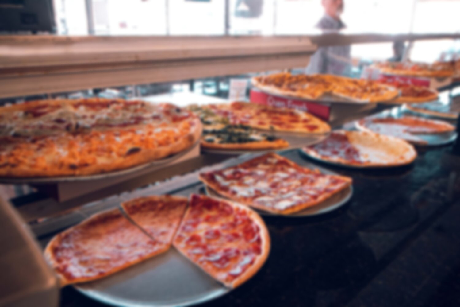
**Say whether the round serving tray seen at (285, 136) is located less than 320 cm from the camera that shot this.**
yes

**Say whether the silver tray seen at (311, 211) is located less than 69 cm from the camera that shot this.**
no

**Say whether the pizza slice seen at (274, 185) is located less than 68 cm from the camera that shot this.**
no

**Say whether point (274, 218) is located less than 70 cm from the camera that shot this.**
no

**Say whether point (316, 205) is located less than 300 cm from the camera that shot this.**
yes

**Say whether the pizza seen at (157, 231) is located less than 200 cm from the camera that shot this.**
yes

